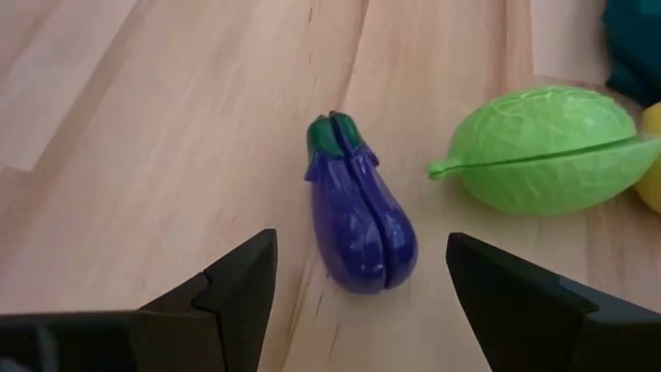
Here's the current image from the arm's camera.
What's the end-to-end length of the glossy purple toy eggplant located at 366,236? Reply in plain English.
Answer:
In the real world, the longest dimension of the glossy purple toy eggplant located at 366,236 is about 0.070 m.
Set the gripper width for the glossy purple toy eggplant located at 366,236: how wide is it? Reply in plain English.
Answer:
To fit around the glossy purple toy eggplant located at 366,236, the fingers should spread 0.029 m.
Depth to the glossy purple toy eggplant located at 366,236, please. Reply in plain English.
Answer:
The distance between the lens and the glossy purple toy eggplant located at 366,236 is 0.111 m.
